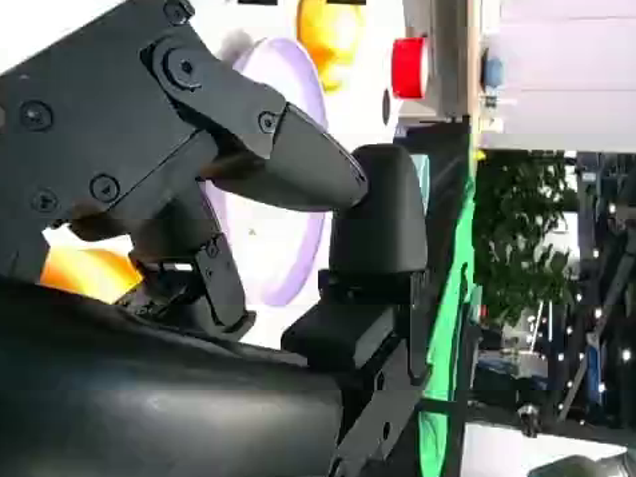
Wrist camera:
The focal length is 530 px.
Measured from the camera, point [460, 374] is 1.37 meters away.
Of the pair the bun located at [90, 269] and point [605, 135], the one farther out is point [605, 135].
Point [505, 255] lies at roughly 4.12 meters from the camera.
